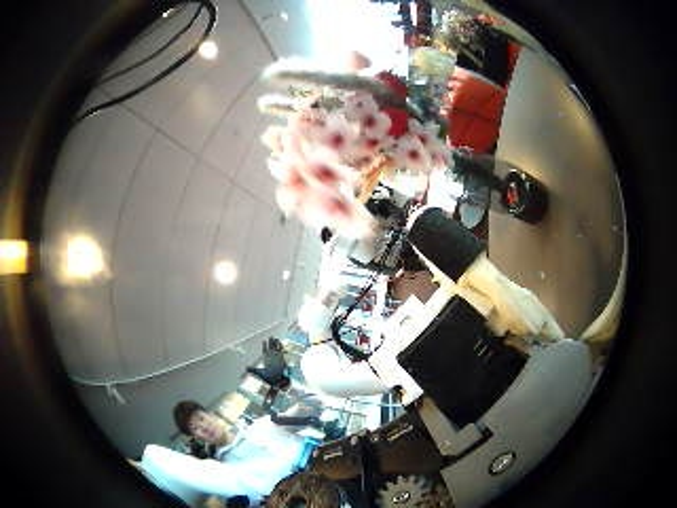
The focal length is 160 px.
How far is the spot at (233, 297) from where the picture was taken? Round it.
Around 6 feet
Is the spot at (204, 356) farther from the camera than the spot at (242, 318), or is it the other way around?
The spot at (242, 318)
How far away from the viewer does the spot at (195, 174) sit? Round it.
Around 4 feet
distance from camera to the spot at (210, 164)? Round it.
Around 4 feet
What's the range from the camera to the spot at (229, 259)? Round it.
Around 6 feet
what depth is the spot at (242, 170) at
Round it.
Around 6 feet
